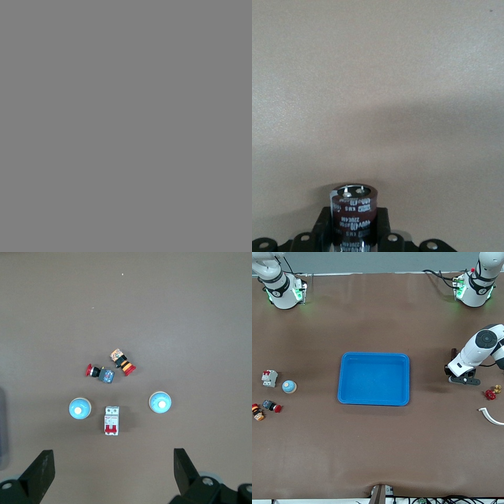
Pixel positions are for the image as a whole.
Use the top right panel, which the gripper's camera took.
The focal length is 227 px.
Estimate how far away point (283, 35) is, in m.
0.158
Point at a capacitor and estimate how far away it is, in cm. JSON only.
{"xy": [352, 224], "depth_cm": 12.7}
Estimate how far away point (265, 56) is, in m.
0.160
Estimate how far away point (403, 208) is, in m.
0.176
